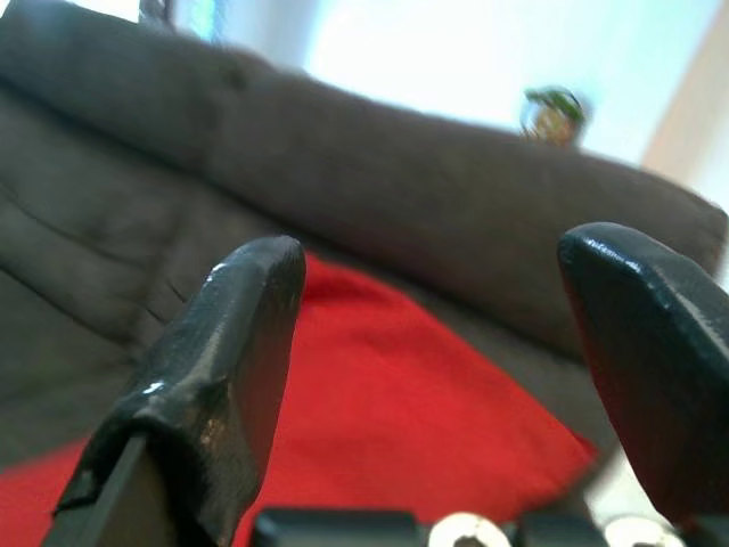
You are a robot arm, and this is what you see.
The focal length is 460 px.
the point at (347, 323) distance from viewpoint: 19.4 in
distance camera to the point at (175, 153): 30.2 in
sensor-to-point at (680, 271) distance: 2.7 in
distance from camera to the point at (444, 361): 17.8 in
